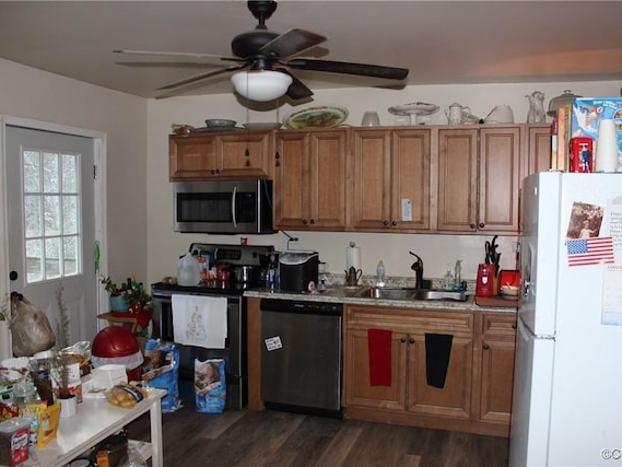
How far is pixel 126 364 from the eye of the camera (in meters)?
3.26

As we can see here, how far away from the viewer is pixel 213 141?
431 cm

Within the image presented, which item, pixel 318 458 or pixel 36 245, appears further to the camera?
pixel 36 245

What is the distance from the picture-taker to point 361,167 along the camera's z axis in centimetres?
396

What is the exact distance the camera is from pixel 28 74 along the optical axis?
12.3 ft

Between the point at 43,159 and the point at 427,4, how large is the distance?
2.91 m

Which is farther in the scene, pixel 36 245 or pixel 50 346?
pixel 36 245

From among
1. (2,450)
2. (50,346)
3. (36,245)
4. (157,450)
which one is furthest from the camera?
(36,245)

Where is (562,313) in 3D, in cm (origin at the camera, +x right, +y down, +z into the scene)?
(91, 29, 194)

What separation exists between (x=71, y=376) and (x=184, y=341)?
6.17ft

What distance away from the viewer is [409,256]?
423 centimetres

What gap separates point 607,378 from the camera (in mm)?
1929

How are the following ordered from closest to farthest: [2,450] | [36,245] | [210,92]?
[2,450]
[36,245]
[210,92]

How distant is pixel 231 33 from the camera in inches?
117

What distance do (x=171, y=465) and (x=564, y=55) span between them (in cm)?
336

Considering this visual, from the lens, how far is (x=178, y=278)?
14.3ft

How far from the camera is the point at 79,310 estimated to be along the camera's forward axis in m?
4.27

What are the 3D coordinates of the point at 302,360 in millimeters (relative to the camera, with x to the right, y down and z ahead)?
(-61, 889, 3808)

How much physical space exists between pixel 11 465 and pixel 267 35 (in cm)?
175

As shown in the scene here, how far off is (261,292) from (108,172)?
1705mm

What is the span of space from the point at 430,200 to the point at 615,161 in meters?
1.95

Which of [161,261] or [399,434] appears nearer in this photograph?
[399,434]

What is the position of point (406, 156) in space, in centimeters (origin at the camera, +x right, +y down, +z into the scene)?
(68, -55, 387)
